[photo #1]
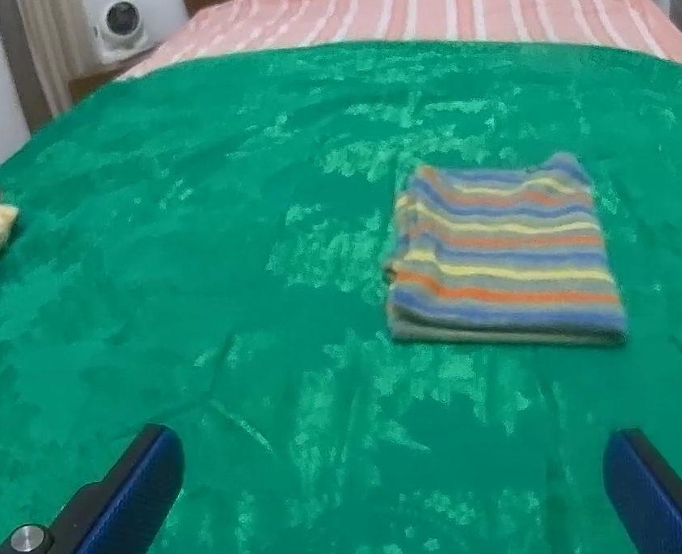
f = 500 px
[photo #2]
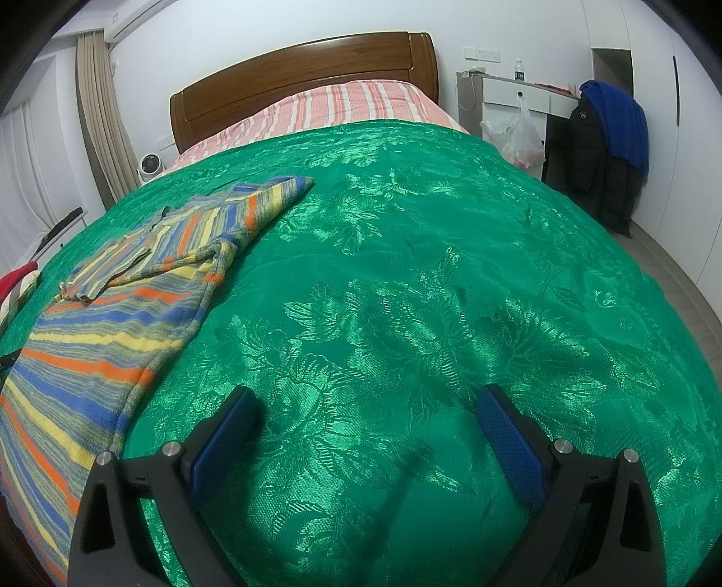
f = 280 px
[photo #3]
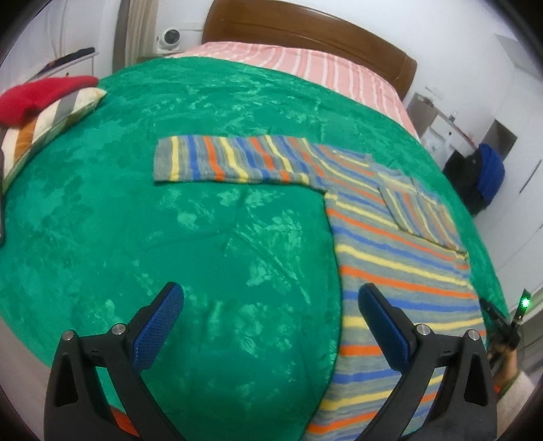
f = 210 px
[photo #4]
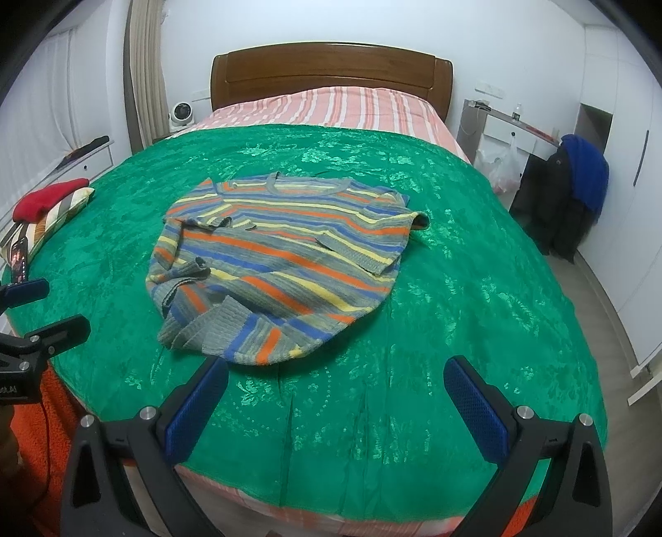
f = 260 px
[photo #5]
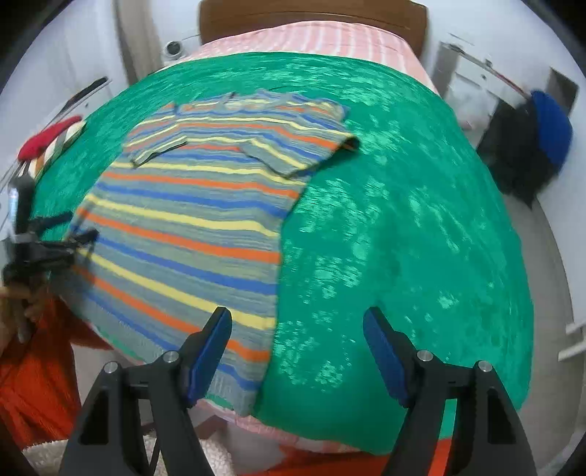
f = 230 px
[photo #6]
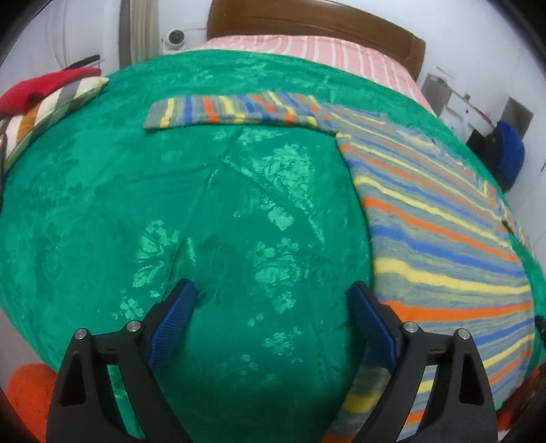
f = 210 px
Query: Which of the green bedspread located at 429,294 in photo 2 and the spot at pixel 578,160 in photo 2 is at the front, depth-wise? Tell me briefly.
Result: the green bedspread located at 429,294 in photo 2
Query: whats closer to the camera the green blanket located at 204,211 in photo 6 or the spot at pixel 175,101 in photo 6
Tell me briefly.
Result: The green blanket located at 204,211 in photo 6 is in front.
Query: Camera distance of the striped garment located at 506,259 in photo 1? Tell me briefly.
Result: About 42.8 cm from the camera.
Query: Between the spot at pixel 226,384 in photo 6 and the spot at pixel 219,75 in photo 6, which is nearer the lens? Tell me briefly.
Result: The spot at pixel 226,384 in photo 6, by the look of it.
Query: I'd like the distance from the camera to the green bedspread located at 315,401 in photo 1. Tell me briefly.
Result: I'd estimate 36.1 cm.
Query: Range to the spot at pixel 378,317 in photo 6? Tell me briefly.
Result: That's 7.9 cm.
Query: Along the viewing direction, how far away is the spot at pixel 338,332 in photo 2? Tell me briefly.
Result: That's 13.2 cm.
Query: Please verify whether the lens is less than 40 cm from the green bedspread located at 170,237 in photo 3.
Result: Yep
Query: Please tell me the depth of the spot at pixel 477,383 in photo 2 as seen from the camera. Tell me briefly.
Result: 10.6 cm from the camera.
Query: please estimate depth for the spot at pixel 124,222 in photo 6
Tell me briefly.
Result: It's about 12.8 cm away.
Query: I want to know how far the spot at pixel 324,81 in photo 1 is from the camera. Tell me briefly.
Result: 93.3 cm.
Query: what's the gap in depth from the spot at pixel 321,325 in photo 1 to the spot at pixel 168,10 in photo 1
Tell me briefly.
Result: The spot at pixel 168,10 in photo 1 is farther by 167.4 cm.
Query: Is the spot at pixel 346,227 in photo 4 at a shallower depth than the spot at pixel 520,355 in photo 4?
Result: Nope
